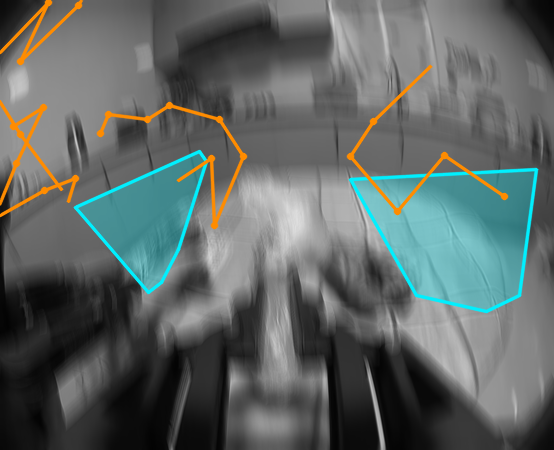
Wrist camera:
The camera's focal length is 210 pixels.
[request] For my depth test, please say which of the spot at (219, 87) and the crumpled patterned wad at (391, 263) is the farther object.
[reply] the spot at (219, 87)
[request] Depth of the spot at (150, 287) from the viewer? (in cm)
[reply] ~23.9 cm
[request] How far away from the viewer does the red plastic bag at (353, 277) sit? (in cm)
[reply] ~19.6 cm
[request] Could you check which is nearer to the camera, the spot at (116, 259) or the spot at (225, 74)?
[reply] the spot at (116, 259)
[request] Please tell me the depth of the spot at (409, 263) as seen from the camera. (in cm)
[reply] ~24.1 cm
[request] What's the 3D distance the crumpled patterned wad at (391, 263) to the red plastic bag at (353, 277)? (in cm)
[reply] ~4.5 cm
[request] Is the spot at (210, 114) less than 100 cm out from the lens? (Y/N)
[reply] N
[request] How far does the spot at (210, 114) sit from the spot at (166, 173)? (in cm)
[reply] ~69.4 cm
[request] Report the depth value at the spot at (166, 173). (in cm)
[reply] ~150.2 cm
